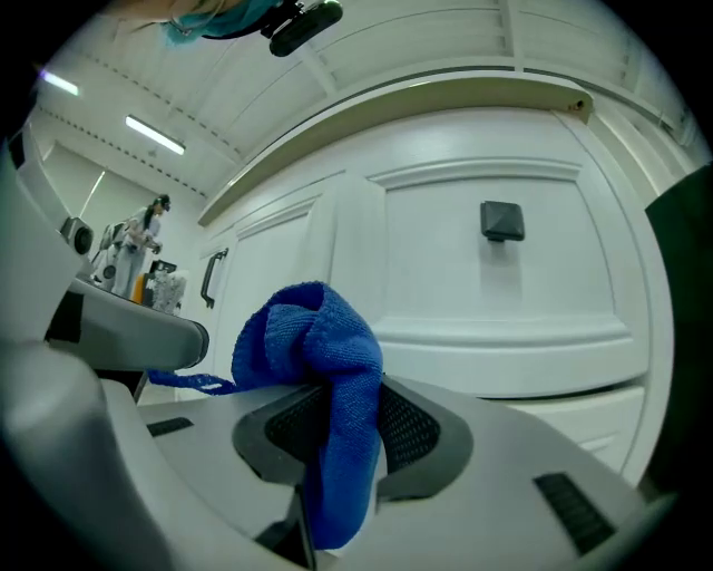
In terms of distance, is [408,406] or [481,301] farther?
[481,301]

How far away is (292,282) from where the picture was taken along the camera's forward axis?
17.9 centimetres

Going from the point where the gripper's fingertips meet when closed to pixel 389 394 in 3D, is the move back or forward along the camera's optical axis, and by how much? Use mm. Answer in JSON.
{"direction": "back", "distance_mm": 28}

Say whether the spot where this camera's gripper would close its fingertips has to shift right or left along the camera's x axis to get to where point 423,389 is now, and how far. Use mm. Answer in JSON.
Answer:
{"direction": "right", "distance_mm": 41}

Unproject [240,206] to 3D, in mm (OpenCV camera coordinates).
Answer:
(-278, -207, 334)

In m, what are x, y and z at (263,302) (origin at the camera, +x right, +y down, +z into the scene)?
(-0.118, 0.013, 0.200)

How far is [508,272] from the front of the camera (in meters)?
0.095

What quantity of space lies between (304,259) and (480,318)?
17.0 cm

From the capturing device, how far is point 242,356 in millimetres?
91

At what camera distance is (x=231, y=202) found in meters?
0.370

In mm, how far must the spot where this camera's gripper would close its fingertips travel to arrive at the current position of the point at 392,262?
90

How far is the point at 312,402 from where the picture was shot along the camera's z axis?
0.072m

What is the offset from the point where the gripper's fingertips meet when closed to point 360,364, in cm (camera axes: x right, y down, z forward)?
(1.0, -1.6, -2.4)

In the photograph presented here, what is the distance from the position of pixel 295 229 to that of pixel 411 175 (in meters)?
0.150

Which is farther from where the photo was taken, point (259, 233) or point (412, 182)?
point (259, 233)

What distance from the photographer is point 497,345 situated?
85mm

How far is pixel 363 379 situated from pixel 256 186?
17.19 inches

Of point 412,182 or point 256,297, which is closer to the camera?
point 412,182

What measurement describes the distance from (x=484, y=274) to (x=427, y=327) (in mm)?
56

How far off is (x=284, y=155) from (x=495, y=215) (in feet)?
1.122

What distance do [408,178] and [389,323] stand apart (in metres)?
0.136

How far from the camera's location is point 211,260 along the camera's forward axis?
0.936 feet

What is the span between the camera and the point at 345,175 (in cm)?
17.9

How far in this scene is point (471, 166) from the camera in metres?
0.113

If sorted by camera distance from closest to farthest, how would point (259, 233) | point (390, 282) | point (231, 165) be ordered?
point (390, 282)
point (259, 233)
point (231, 165)

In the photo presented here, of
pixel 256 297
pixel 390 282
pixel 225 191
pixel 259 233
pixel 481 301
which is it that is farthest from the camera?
pixel 225 191

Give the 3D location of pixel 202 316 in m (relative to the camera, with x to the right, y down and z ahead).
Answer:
(-0.354, 0.055, 0.308)
